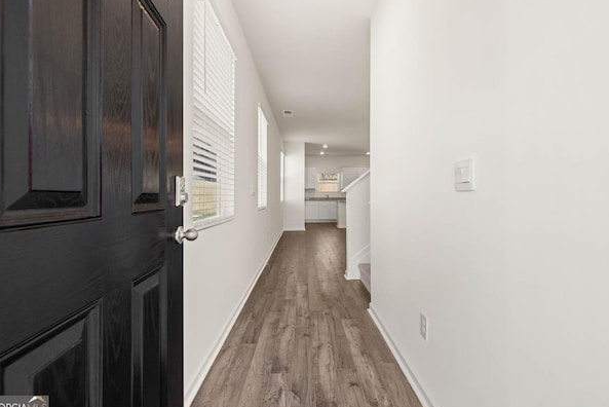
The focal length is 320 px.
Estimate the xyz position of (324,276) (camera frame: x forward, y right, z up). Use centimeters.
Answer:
(394, 24, -90)

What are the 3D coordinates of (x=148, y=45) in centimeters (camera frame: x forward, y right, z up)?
(86, -42, 42)

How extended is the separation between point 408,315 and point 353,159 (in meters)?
10.4

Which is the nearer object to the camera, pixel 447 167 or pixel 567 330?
pixel 567 330

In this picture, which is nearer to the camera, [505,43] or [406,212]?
[505,43]

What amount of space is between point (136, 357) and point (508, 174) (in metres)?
1.12

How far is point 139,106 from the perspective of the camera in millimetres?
808

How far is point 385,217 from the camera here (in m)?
2.29

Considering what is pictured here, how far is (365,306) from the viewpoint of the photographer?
2899 mm

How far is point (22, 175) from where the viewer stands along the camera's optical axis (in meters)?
0.48

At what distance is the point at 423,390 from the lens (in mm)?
1523

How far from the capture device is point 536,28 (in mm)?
789

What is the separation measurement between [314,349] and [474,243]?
1.37 metres

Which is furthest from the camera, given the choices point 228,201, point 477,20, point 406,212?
point 228,201

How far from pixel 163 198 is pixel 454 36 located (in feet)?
4.04

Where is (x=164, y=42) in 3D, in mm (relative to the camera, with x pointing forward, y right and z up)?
(952, -417, 481)

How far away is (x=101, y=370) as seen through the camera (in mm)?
667

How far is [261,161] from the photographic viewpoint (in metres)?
4.60

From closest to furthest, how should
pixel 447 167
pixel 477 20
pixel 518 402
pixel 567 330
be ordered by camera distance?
pixel 567 330
pixel 518 402
pixel 477 20
pixel 447 167

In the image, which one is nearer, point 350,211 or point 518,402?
point 518,402

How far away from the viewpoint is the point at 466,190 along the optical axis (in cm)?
114

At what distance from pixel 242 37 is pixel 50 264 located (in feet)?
9.89

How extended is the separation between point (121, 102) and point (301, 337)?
196 cm
